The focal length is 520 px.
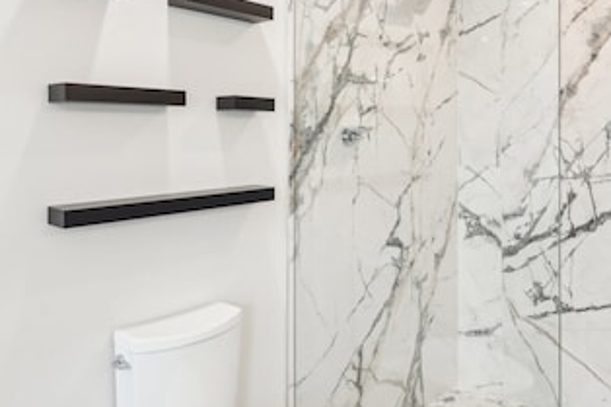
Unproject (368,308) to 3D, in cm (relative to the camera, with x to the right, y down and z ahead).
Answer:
(29, 43, 223)

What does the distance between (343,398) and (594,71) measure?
185 centimetres

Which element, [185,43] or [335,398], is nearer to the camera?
[185,43]

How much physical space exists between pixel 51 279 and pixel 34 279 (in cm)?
4

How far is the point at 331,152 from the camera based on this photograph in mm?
2146

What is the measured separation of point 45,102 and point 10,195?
0.83 feet

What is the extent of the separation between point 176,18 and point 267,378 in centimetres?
133

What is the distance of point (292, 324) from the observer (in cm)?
218

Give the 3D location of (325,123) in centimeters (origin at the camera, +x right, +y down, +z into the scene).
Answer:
(10, -33, 213)

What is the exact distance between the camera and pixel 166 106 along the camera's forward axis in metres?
1.70

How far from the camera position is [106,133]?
65.4 inches

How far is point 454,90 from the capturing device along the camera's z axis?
1977mm

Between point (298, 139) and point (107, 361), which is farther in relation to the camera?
point (298, 139)

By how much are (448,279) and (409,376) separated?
0.46 meters

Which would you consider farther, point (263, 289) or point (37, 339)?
point (263, 289)

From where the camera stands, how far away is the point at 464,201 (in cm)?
202

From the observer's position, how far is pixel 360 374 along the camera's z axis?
2276mm

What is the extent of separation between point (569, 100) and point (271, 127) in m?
1.43

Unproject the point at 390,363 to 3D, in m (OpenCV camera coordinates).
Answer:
(0.38, 0.67, 2.28)

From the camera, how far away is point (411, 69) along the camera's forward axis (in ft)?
6.70

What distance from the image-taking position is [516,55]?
1700 millimetres
